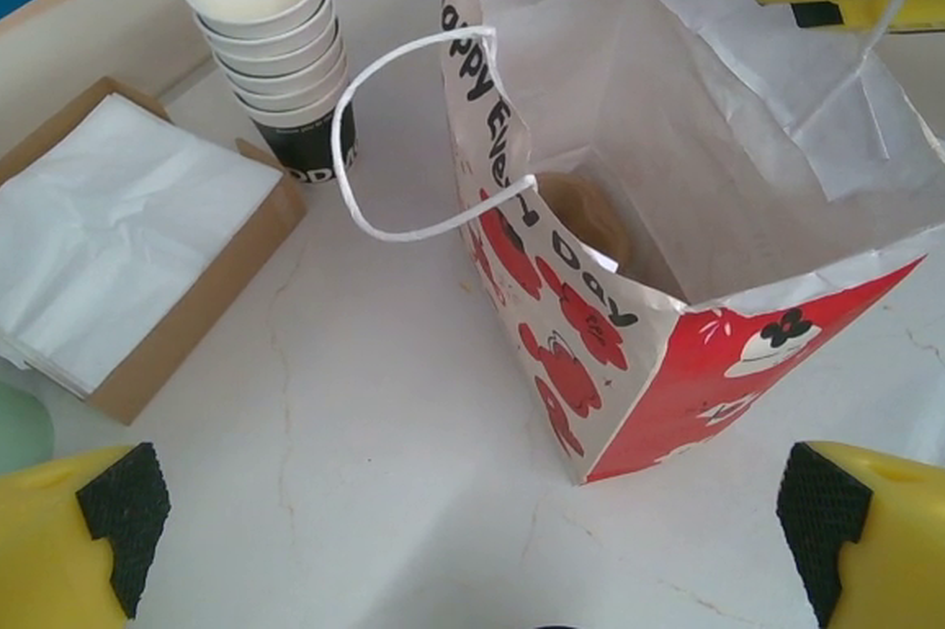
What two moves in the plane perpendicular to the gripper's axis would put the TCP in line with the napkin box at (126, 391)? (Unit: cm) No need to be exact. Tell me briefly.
Shift 22 cm left and 21 cm down.
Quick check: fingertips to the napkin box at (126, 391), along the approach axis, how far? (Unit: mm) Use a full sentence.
Ignoring sideways offset, the napkin box at (126, 391) is ahead of the fingertips along the approach axis by 268 mm.
